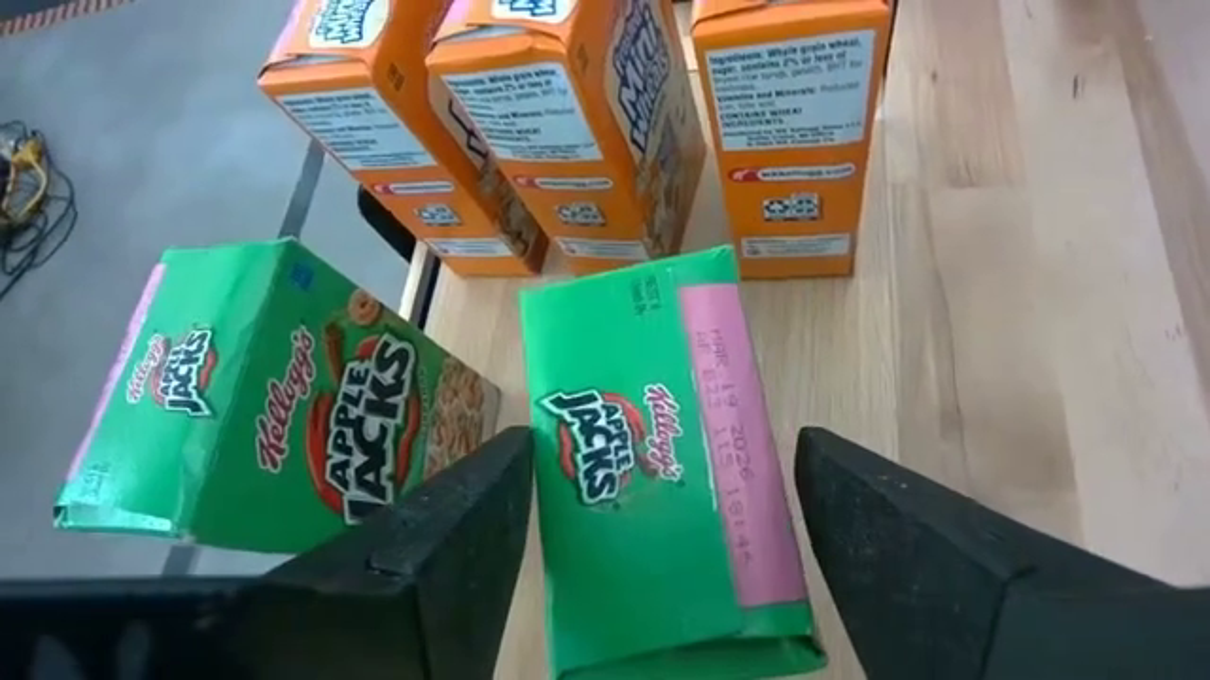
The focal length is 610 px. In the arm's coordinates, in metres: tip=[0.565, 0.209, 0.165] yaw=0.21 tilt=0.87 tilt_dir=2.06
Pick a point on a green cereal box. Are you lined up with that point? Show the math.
Green cereal box: pixel (662, 475)
Spot straight below the gripper: (666, 452)
Gap right in the picture ~ 0.001 m
Gap up in the picture ~ -0.006 m
Picture right, in the arm's axes = (cos(yaw), sin(yaw)) = (cos(0.21), sin(0.21)) = (0.978, 0.208)
Picture up, in the arm's axes = (-sin(yaw), cos(yaw)) = (-0.208, 0.978)
Move = gap right * picture right + gap up * picture up = 0.001 * (0.978, 0.208) + (-0.006) * (-0.208, 0.978) = (0.002, -0.006) m
Target = tip + move = (0.565, 0.209) + (0.002, -0.006) = (0.567, 0.203) m
Distance to move = sqrt(0.002**2 + (-0.006)**2) = 0.006 m
Lined up (within 0.02 m)? 0.006 < 0.02, so yes
